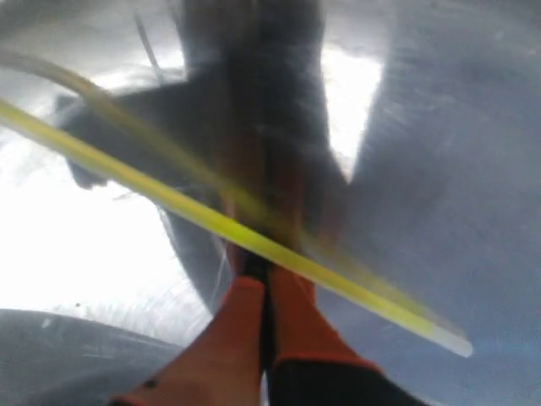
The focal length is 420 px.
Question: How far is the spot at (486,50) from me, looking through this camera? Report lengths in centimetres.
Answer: 9.0

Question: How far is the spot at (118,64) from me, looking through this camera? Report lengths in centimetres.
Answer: 9.6

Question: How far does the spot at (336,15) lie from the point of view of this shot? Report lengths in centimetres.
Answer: 8.9

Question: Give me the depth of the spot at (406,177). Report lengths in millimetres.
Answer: 106

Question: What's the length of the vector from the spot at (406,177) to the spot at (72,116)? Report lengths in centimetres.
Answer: 8.4

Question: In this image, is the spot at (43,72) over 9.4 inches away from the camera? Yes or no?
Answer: No

